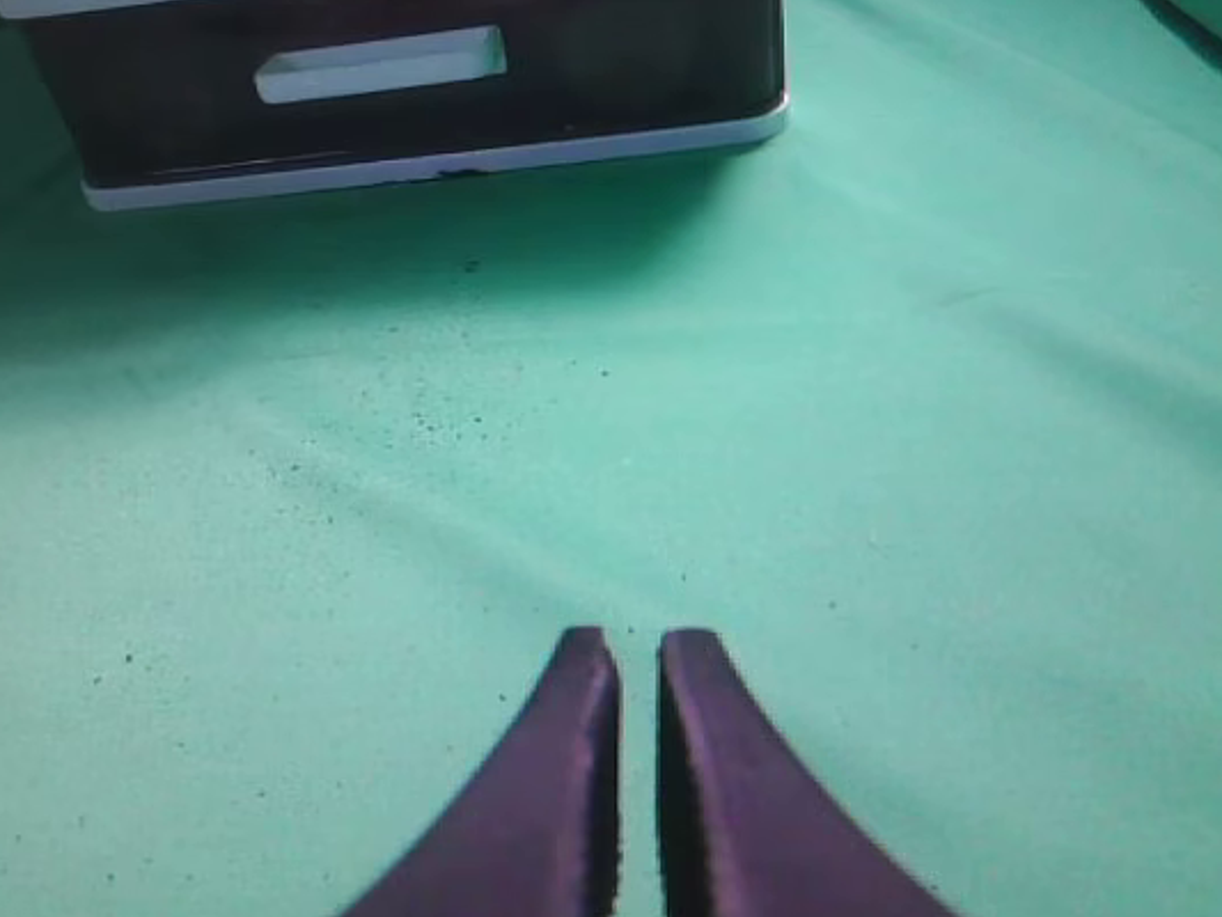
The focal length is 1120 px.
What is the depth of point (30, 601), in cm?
32.3
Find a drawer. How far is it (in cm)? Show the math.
Position in the image: (643, 35)
Edges: (63, 112), (781, 18)
Span in the image = sqrt((781 - 63)**2 + (112 - 18)**2) = 724 px
Real span ~ 32.1 cm
Depth = focal length * real span / span in the image = 1120 * 32.1 / 724 = 49.7 cm
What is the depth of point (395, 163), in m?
0.50
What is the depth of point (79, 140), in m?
0.52
